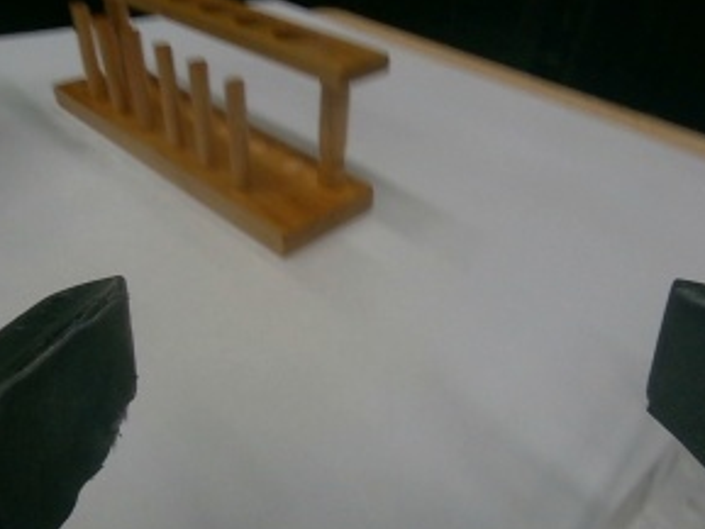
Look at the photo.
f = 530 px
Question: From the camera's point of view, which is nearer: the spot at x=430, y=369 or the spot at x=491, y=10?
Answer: the spot at x=430, y=369

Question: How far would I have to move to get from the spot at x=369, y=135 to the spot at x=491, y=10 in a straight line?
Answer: 1.305 meters

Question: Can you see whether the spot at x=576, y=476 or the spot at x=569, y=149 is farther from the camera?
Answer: the spot at x=569, y=149

